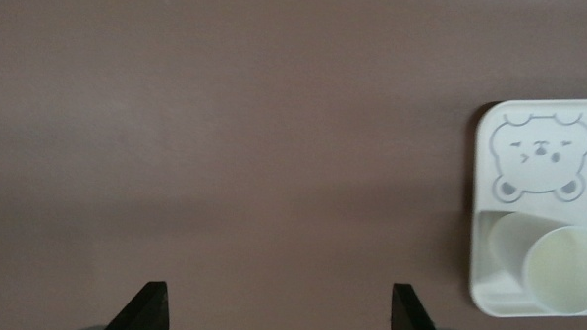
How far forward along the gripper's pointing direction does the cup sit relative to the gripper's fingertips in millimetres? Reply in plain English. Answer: The cup is 148 millimetres ahead.
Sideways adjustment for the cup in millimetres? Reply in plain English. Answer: My estimate is 225 millimetres right.
